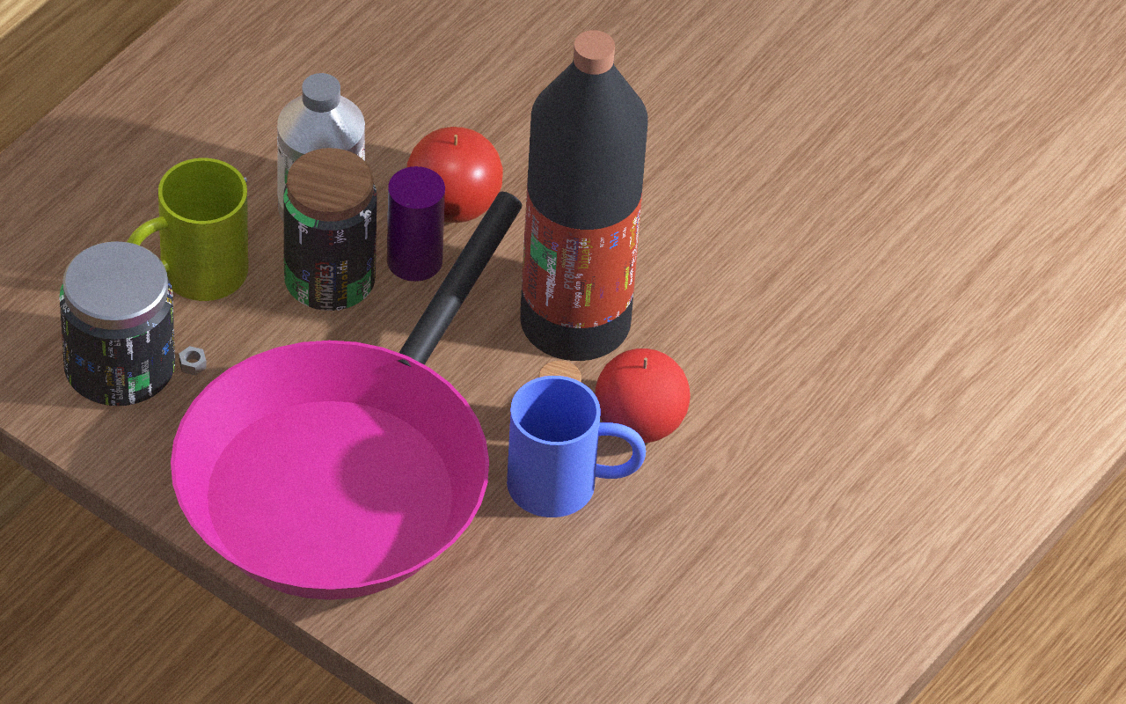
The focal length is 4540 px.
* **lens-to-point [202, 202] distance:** 11.8 ft
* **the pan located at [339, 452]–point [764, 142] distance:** 1.6 ft
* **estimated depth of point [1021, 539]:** 11.4 ft
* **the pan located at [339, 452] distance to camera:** 11.4 ft
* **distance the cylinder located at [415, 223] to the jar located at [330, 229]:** 0.3 ft
